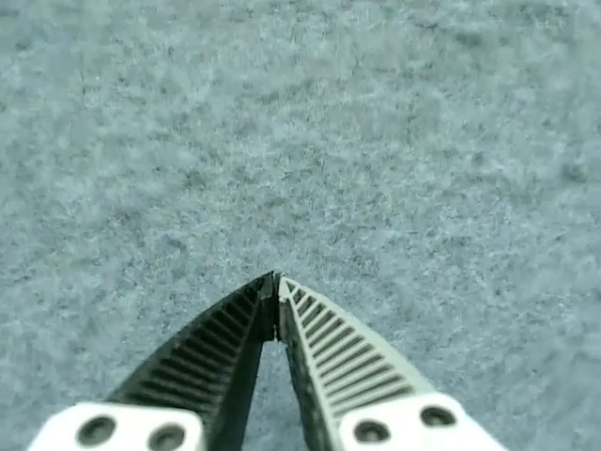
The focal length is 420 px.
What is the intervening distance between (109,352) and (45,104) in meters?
0.09

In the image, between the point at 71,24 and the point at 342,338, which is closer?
the point at 342,338

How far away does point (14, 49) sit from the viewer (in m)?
0.16

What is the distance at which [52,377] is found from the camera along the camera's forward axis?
0.14 m

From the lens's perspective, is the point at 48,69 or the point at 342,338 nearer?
the point at 342,338

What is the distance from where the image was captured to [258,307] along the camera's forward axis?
0.12m

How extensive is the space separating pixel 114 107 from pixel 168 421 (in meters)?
0.12

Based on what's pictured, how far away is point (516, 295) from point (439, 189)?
0.152ft

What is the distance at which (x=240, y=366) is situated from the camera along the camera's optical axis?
0.10 meters

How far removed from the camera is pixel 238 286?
0.15 m

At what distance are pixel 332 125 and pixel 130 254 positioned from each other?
0.09 m

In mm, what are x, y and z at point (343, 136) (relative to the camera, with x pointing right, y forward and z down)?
(16, 159, -34)

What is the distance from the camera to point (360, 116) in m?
0.16

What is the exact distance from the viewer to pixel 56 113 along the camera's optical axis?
0.16 meters

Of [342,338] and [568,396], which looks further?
[568,396]

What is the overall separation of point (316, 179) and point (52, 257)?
97mm

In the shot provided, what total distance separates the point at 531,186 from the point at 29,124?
0.19 m

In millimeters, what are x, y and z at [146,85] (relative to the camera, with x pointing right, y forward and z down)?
(-58, 160, -53)

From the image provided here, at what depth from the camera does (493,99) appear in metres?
0.16

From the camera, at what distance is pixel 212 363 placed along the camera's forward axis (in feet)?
0.31

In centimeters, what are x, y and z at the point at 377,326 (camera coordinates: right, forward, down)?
(2.7, 14.9, 3.5)
